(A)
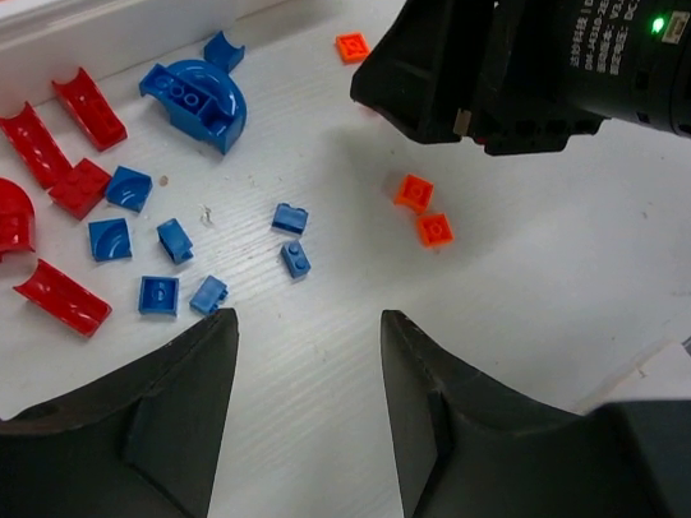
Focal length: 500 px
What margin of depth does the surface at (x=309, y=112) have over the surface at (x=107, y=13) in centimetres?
roughly 6 centimetres
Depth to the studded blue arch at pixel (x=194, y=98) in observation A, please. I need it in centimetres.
roughly 24 centimetres
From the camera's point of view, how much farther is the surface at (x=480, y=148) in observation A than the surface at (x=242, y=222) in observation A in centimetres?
roughly 5 centimetres
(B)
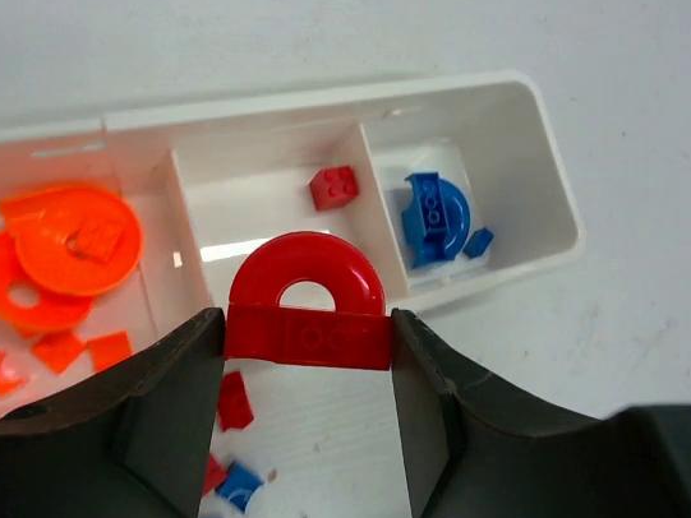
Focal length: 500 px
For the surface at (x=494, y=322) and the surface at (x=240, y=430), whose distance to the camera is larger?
the surface at (x=494, y=322)
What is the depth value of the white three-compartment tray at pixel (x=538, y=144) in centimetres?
roughly 25 centimetres
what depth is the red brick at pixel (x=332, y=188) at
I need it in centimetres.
roughly 24 centimetres
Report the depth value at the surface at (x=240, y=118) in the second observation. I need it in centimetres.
roughly 20 centimetres
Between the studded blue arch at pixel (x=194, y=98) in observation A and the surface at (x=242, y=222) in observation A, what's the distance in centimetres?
roughly 6 centimetres
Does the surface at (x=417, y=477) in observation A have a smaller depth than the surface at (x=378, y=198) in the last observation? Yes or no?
yes
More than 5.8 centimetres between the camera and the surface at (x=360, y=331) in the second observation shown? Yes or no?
yes
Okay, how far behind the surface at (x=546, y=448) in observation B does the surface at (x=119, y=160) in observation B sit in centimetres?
roughly 15 centimetres
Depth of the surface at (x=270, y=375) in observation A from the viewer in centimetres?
roughly 23 centimetres
